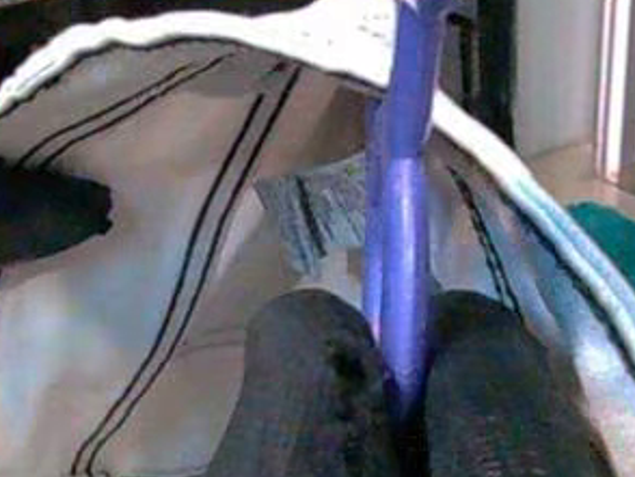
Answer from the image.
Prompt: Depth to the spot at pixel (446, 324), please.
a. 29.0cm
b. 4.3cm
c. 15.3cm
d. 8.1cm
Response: d

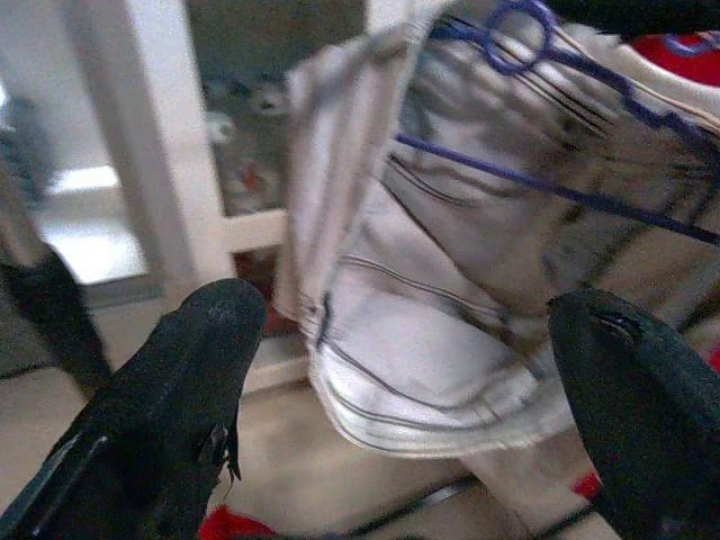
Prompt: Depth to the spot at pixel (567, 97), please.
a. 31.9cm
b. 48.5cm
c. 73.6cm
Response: a

